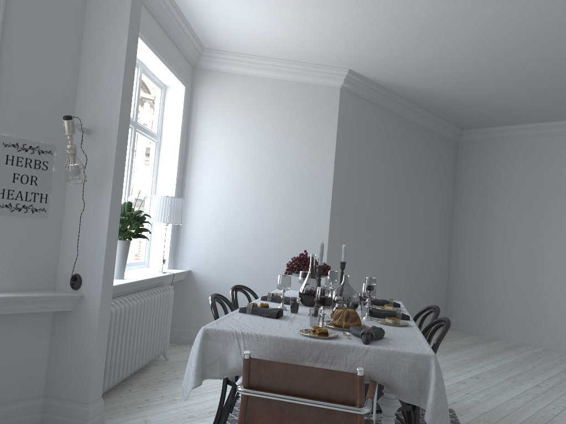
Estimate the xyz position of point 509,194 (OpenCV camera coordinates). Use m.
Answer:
(3.58, -0.28, 7.75)

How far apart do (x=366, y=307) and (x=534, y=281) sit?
5.57 metres

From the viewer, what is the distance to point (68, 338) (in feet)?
9.92

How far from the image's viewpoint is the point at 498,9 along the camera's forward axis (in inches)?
162

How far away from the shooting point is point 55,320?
3.05 meters

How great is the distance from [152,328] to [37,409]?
1.38 meters

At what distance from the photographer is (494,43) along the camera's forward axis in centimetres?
478

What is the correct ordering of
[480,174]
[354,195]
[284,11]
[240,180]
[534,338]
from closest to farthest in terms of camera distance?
[284,11], [240,180], [354,195], [534,338], [480,174]

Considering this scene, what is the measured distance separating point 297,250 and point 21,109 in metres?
3.51

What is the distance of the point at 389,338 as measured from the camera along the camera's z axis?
2370 mm

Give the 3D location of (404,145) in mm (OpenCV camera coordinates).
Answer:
(1767, -966, 7107)

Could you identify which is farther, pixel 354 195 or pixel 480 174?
pixel 480 174

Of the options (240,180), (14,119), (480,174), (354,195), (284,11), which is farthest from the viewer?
(480,174)

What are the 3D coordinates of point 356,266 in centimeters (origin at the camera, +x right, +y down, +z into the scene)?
(95, 71, 629)

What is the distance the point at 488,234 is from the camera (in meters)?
7.90

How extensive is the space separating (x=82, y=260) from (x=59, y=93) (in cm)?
105

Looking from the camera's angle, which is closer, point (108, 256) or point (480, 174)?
point (108, 256)

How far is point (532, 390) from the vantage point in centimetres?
480

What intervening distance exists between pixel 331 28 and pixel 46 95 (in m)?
2.82

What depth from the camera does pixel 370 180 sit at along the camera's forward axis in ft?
21.2

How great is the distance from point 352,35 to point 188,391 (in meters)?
3.86

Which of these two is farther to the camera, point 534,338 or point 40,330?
point 534,338

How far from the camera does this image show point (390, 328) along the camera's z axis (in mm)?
2663
